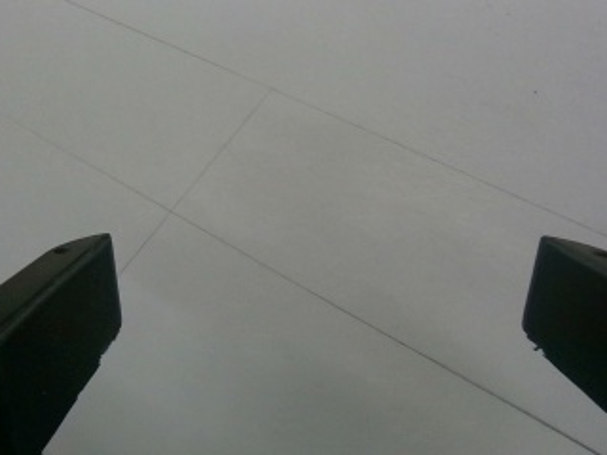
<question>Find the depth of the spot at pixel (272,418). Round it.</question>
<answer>Approximately 16 cm.</answer>
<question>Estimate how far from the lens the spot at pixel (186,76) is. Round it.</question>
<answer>Approximately 24 cm.</answer>
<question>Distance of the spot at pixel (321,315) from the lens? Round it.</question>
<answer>Approximately 18 cm.</answer>
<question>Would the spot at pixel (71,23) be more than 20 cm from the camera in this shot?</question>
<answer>Yes.</answer>
